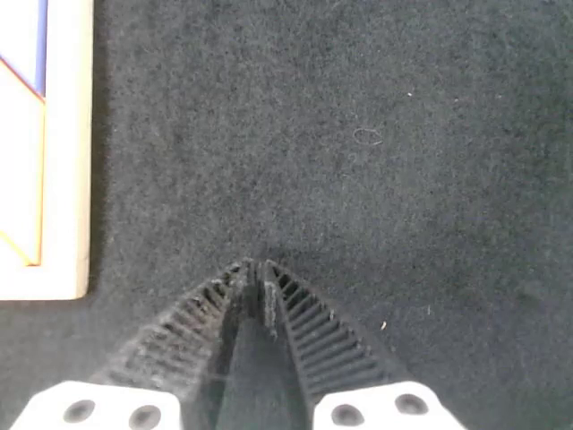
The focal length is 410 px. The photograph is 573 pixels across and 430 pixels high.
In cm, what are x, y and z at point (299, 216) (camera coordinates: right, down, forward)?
(0.6, 0.3, 14.1)

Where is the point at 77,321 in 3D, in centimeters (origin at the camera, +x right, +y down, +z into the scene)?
(-6.9, 3.8, 13.7)

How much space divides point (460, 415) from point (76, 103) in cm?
16.6

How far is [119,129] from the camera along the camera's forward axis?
14.0cm

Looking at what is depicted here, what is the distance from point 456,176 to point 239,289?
0.283ft

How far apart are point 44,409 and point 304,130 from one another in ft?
0.350

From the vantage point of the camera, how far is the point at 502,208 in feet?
0.473

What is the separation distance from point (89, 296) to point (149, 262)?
0.075ft

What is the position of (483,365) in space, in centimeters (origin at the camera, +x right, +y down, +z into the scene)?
(7.0, 5.5, 14.2)

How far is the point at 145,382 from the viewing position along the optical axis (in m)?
0.081

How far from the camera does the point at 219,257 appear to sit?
14.0 cm

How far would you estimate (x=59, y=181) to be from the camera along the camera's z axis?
0.132 m

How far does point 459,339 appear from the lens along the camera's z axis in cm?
14.2

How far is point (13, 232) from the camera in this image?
0.427 feet

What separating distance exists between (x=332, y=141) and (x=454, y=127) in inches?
1.69

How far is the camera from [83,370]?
0.137 m

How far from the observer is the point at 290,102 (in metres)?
0.142

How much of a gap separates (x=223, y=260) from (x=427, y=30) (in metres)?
0.106
